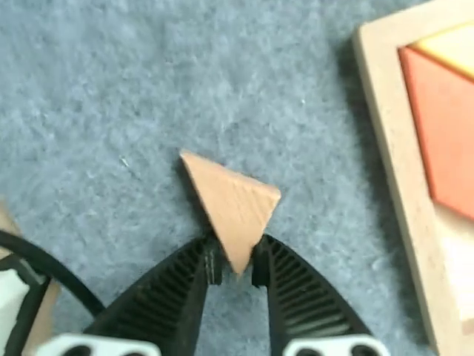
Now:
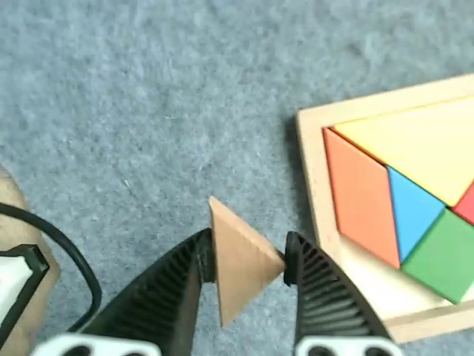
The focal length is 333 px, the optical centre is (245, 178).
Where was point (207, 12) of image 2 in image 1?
out of view
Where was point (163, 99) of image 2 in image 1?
[158, 37]
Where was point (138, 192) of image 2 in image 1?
[143, 173]
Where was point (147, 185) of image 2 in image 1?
[153, 162]
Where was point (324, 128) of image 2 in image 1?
[400, 48]
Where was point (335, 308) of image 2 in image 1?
on the gripper
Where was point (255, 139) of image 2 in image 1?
[297, 80]
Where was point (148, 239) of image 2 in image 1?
[165, 233]
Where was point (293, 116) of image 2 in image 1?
[348, 38]
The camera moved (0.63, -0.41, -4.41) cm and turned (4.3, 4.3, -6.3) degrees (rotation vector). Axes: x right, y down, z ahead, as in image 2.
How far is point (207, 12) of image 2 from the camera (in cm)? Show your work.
In image 1: out of view, so can't triangulate
Estimated depth: about 14.8 cm
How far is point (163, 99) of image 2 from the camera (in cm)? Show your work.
In image 1: (158, 37)
Lens distortion: small
Corrected for the turn = (158, 37) rotated by (-4.3, -4.3, 6.3) degrees = (148, 53)
Parallax in y = 53 - 99 = -46 px
Pixels from centre = 53 - 178 = -125 px
Depth = (focal length * move down - pixels from centre * move ahead) / parallax = (333 * (-0.41) - (-125) * (-4.41)) / (-46) = (-136.53 - 551.25) / (-46) = -687.78 / (-46) = 15.0 cm
